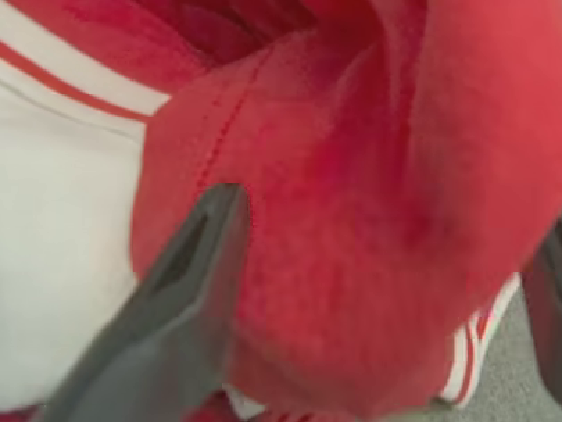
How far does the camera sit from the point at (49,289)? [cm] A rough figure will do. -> 12 centimetres.
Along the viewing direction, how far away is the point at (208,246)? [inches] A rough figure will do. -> 4 inches.
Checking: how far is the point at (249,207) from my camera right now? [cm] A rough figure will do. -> 11 centimetres.
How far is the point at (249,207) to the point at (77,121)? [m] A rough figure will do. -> 0.06 metres.
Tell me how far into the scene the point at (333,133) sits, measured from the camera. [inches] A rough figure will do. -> 4 inches.
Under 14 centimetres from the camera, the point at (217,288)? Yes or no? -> Yes.
